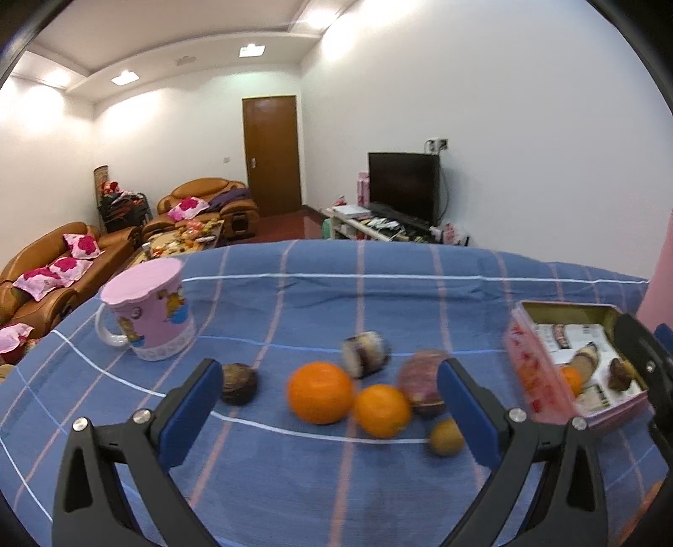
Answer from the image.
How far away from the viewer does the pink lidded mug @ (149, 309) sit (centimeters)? I'd say 20.2 centimeters.
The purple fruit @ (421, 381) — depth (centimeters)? I'd say 15.6 centimeters.
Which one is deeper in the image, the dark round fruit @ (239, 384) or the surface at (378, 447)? I think the dark round fruit @ (239, 384).
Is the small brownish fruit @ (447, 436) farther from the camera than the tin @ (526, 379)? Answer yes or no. no
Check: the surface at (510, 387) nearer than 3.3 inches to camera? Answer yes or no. no
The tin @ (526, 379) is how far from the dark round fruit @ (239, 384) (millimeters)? Roughly 245 millimeters in a straight line.
